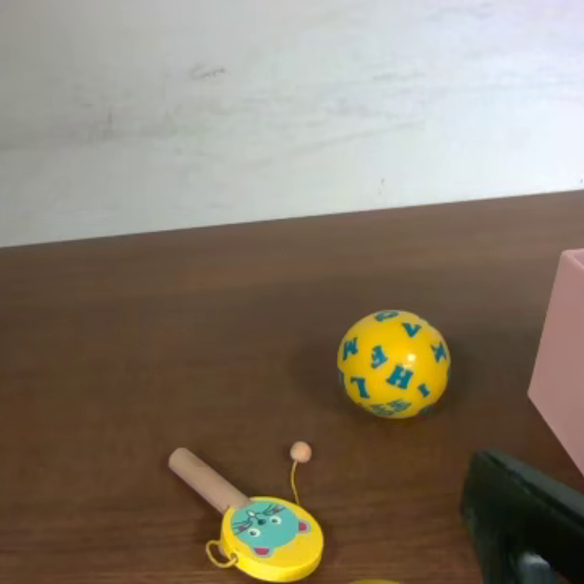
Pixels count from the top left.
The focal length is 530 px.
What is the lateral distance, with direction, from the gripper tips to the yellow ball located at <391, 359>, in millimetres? right by 102
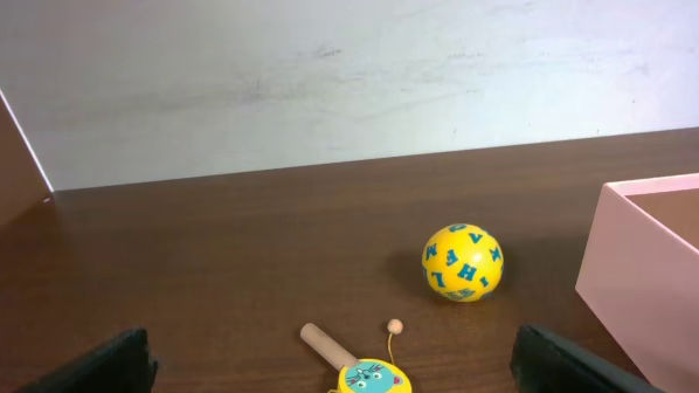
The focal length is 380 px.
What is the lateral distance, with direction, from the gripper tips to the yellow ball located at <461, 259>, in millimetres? right by 102
